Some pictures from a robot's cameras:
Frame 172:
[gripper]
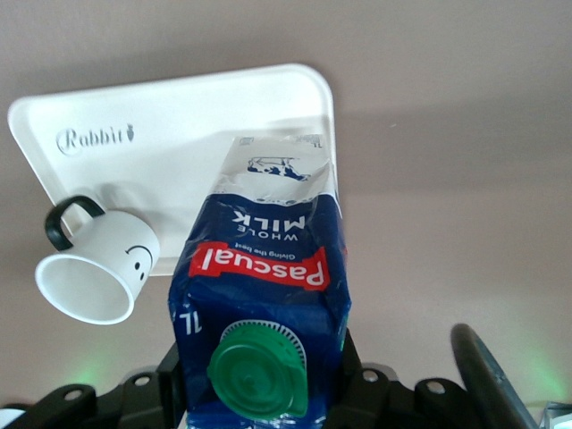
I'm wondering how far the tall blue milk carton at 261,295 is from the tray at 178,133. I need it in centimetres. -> 26.4
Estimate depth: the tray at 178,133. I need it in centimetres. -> 33.0
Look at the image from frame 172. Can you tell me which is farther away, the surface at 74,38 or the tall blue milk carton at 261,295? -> surface at 74,38
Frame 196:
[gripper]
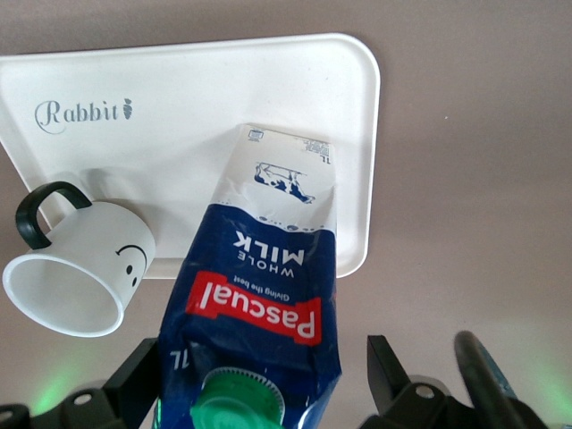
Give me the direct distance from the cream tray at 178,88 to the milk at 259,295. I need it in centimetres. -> 18.9
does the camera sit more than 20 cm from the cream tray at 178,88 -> Yep
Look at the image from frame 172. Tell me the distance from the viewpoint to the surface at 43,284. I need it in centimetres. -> 33.7
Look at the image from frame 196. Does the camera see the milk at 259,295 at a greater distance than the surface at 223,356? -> Yep
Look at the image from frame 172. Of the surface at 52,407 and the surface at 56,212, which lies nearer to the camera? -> surface at 52,407
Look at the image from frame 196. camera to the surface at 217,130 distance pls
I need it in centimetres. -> 27.9
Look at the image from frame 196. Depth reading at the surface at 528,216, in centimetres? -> 30.8
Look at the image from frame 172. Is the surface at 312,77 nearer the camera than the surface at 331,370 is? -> Nope
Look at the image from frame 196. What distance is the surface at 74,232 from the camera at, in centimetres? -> 28.0
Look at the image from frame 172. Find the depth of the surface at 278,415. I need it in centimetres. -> 11.1
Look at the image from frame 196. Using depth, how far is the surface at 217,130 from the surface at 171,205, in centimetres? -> 9.1
